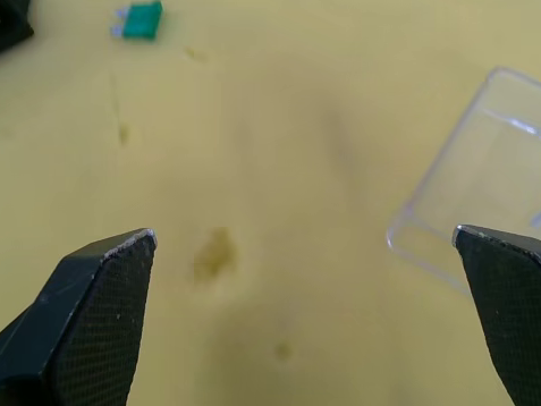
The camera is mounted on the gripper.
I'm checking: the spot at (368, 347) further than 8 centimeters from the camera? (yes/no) yes
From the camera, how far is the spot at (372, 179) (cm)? Close to 14.0 centimeters.
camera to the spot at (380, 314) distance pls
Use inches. Its depth is about 4.7 inches.
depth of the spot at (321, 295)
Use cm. Roughly 12.4 centimeters from the viewpoint.
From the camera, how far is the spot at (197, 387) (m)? 0.109 meters, roughly.
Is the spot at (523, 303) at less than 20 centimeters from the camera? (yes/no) yes
